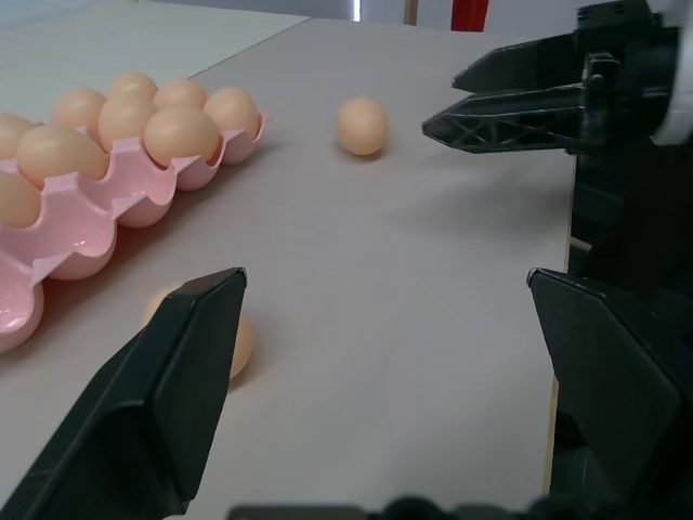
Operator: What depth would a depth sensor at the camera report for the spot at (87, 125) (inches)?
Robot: 10.9 inches
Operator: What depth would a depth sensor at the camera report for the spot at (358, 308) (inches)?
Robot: 8.0 inches
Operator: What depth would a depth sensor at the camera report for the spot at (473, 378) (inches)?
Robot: 6.8 inches
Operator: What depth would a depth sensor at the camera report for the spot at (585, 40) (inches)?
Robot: 8.2 inches
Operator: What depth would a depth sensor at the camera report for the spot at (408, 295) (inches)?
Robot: 8.3 inches
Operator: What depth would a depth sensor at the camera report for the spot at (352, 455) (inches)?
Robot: 5.9 inches
